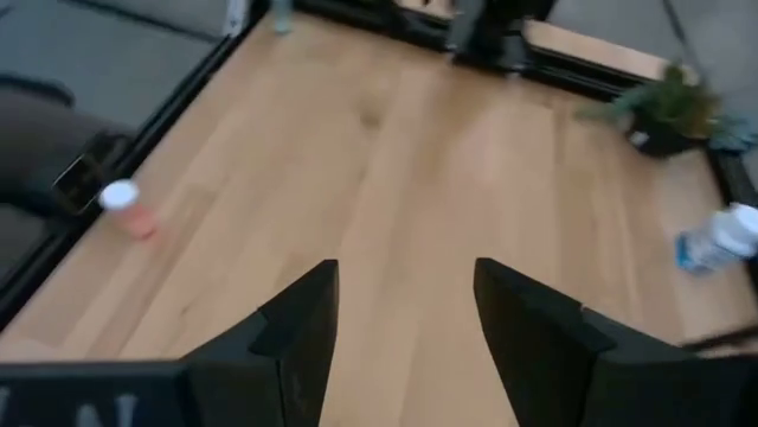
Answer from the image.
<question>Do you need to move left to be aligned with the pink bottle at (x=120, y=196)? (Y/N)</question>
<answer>Y.</answer>
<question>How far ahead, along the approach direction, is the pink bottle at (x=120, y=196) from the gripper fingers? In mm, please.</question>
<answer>Roughly 213 mm.</answer>
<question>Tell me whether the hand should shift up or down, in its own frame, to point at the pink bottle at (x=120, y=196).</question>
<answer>Down.</answer>
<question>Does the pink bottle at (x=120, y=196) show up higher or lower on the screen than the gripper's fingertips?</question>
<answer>Higher.</answer>
